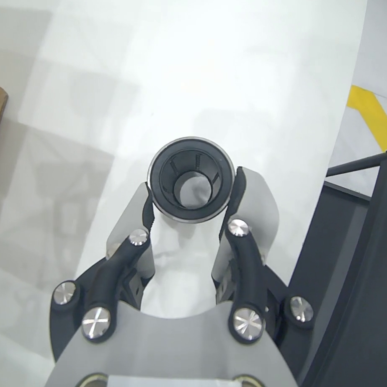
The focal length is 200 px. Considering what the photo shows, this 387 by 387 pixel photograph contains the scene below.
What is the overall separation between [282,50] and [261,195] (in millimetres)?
166

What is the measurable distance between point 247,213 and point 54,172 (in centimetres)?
19.3

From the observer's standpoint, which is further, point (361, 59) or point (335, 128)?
point (361, 59)

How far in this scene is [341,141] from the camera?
2.629 feet

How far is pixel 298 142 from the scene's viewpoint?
0.18 m

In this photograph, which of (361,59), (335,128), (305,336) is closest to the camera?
(305,336)

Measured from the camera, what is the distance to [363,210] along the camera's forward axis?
72.5cm

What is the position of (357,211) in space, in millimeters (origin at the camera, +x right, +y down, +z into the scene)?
(597, 65, 726)

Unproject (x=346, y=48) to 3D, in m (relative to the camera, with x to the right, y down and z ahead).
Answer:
(0.147, -0.139, 0.178)

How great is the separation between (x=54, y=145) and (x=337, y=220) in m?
0.87

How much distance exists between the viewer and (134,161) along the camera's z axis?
187 millimetres

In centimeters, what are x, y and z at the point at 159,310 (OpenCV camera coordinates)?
(-3.2, 11.0, 18.9)

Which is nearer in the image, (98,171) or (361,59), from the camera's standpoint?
(98,171)

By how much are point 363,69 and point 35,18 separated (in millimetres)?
1143

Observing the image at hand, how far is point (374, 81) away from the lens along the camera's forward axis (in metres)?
0.80

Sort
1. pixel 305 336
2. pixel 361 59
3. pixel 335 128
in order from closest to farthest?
pixel 305 336, pixel 335 128, pixel 361 59

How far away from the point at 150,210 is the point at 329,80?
202mm

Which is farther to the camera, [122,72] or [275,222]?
[122,72]

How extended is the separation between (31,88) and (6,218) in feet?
0.46

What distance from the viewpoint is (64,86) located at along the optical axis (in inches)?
7.44

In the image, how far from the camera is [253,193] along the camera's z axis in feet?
0.32

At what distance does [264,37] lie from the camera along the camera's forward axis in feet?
0.59

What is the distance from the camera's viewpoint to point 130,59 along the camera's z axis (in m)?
0.18
